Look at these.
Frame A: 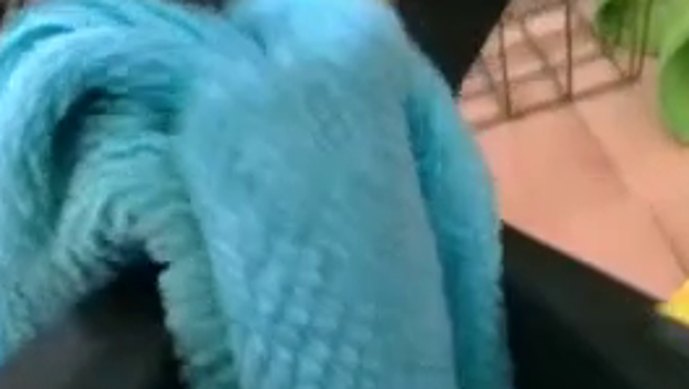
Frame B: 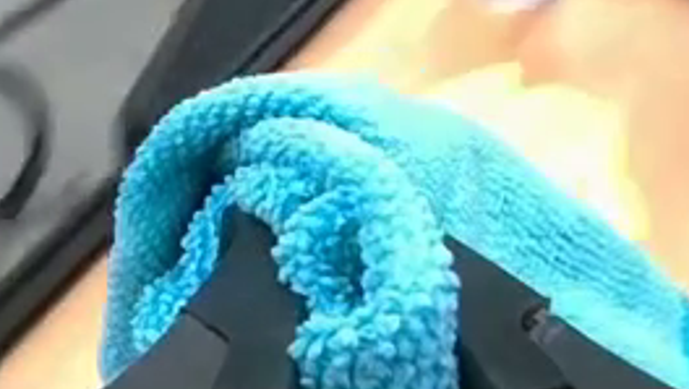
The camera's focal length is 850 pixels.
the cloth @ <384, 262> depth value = 8.1cm
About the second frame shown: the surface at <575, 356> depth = 7.0cm
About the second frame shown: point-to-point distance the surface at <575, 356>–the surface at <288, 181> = 3.7cm
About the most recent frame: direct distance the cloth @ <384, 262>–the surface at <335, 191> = 1.4cm
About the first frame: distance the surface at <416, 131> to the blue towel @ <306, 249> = 1.8cm
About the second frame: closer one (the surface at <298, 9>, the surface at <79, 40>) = the surface at <298, 9>
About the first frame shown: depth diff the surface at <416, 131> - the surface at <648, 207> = -27.1cm
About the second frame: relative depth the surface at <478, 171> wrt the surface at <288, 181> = 2.2cm
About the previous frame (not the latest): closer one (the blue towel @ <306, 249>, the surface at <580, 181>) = the blue towel @ <306, 249>
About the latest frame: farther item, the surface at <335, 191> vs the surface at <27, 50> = the surface at <27, 50>
